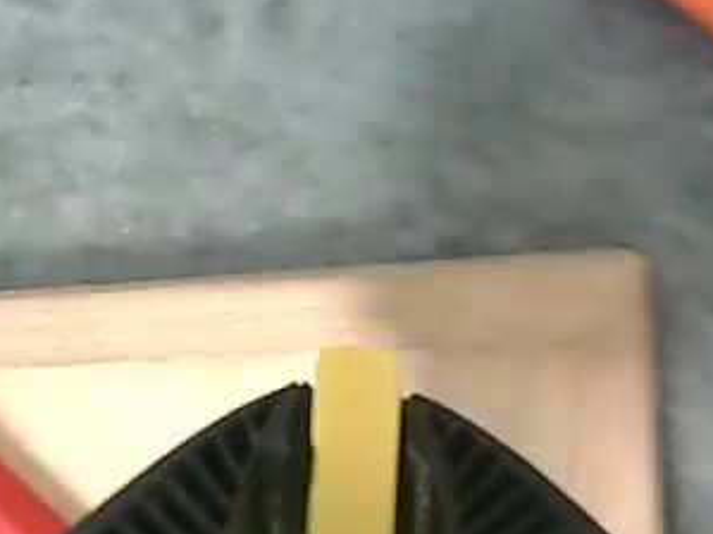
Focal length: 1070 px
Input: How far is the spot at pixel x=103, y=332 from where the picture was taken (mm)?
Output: 160
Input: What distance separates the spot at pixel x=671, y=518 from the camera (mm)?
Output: 146
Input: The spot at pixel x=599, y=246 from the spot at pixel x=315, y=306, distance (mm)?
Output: 40
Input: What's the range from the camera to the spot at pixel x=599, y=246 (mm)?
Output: 143
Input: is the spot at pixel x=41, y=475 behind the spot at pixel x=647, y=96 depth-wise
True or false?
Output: True
